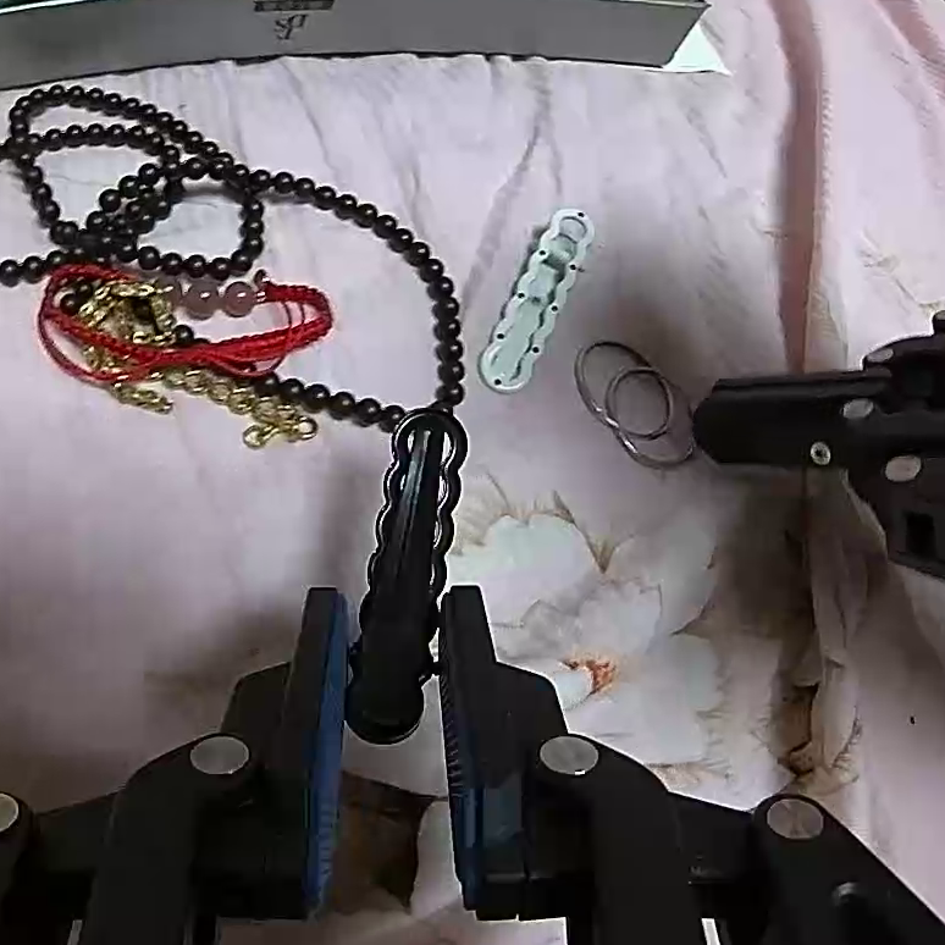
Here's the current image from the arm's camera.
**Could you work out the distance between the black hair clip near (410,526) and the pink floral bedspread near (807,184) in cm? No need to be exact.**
23 cm

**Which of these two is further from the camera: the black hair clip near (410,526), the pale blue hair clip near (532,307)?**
the pale blue hair clip

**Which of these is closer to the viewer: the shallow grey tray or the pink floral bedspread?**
the shallow grey tray

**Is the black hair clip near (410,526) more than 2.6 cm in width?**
no

